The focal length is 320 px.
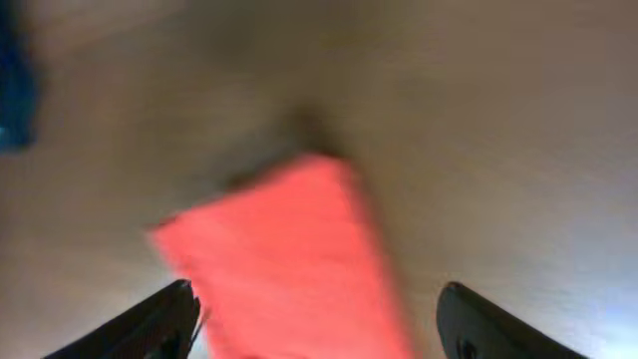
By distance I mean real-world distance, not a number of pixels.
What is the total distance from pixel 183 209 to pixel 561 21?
0.360 metres

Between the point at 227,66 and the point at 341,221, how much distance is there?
0.582 ft

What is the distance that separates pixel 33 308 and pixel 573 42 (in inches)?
33.08

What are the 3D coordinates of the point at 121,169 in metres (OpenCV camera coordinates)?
(-0.244, -0.012, 0.402)

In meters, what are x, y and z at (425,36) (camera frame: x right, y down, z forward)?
(0.074, -0.096, 0.218)

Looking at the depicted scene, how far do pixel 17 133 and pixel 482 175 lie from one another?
62.5cm

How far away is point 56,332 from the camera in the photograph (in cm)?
55.7

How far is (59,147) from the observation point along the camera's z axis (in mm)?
464

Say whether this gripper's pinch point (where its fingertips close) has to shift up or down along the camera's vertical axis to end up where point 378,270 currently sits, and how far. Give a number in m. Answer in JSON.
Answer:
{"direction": "down", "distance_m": 0.039}

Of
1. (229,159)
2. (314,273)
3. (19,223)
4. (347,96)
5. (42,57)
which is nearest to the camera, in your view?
(347,96)

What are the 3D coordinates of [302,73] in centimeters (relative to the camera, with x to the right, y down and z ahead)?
(-1.1, -8.6, 26.5)

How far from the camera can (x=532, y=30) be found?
19.0cm

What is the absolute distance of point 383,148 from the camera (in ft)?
0.796

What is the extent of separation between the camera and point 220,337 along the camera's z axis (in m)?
0.341

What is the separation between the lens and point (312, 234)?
27.7cm

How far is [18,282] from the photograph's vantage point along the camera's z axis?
23.72 inches

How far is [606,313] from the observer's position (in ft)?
0.634

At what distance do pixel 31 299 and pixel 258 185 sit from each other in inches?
23.26

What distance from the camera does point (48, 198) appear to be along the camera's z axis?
502 millimetres

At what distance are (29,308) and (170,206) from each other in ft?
1.571

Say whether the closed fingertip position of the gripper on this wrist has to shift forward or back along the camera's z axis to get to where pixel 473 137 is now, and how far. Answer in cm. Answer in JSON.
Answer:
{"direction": "forward", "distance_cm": 11.8}

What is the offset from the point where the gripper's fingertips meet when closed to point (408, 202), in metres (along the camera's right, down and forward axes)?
(0.068, -0.017, 0.145)

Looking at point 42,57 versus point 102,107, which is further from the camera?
point 42,57

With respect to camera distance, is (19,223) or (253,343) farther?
(19,223)

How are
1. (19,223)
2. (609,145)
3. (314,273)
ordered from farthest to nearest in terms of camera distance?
(19,223) → (314,273) → (609,145)

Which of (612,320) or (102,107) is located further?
(102,107)

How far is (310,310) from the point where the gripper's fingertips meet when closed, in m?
0.212
